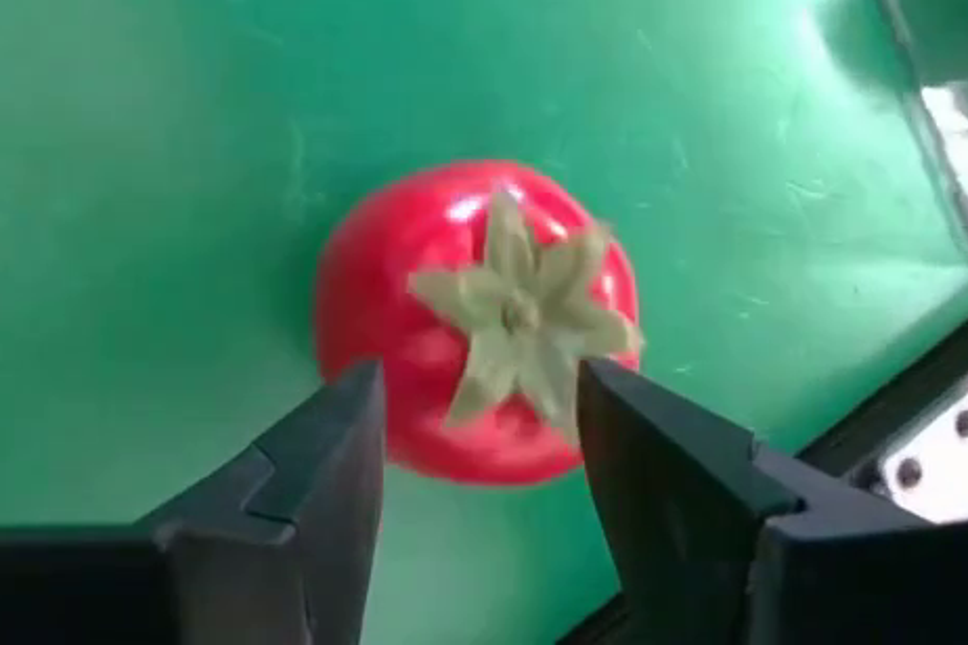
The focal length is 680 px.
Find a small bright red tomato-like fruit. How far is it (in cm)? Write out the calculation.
Location: (474, 290)
Endpoints: (477, 162), (477, 482)
Span in pixels = 482 - 162 = 320 px
Actual span ≈ 6.7 cm
Depth = focal length × actual span / span in pixels = 680 × 6.7 / 320 = 14.2 cm
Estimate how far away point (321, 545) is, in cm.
6.3
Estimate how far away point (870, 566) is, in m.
0.045
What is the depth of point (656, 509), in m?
0.077
